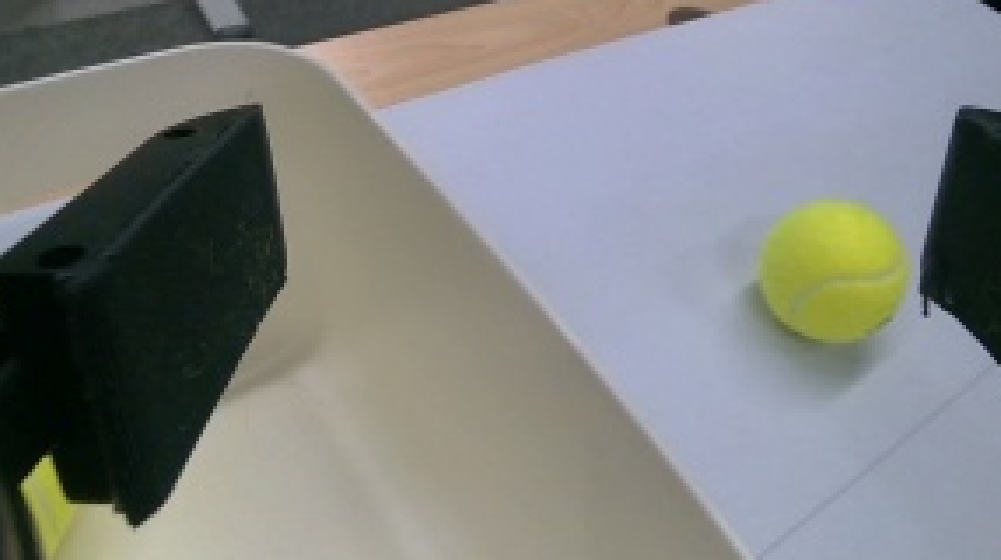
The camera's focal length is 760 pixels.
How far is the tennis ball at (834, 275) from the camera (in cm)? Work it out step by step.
Actual size ≈ 6.3 cm
Edge pixels: (834, 201), (834, 341)
Size in the image = 341 - 201 = 140 px
Distance = focal length * actual size / size in the image = 760 * 6.3 / 140 = 34.2 cm
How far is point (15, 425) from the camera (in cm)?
6.2
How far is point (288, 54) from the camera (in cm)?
22.2
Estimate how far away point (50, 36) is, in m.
1.474
